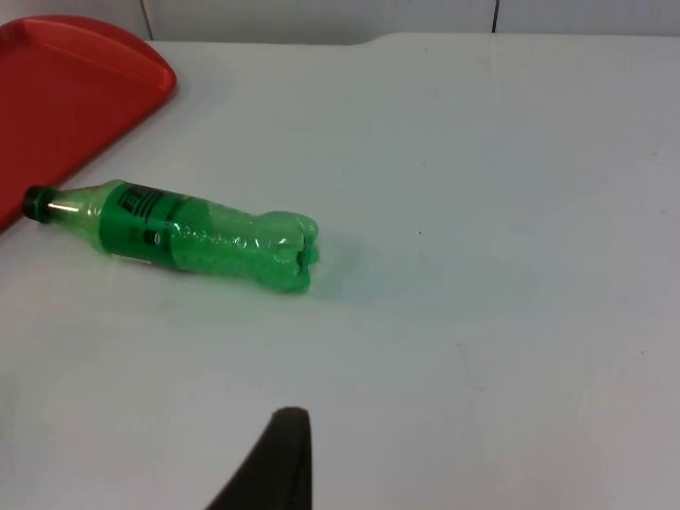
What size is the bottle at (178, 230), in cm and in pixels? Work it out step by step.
Actual span ≈ 23.8 cm
Endpoints: (23, 199), (317, 258)
Apparent span = √((317 - 23)² + (258 - 199)²) = 300 px
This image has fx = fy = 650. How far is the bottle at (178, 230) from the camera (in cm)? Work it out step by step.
Depth = focal length × actual span / apparent span = 650 × 23.8 / 300 = 51.6 cm
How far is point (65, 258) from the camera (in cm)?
52.7
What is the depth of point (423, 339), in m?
0.46
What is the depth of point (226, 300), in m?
0.49
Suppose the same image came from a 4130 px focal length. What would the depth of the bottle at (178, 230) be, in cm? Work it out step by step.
Depth = focal length × actual span / apparent span = 4130 × 23.8 / 300 = 327.6 cm
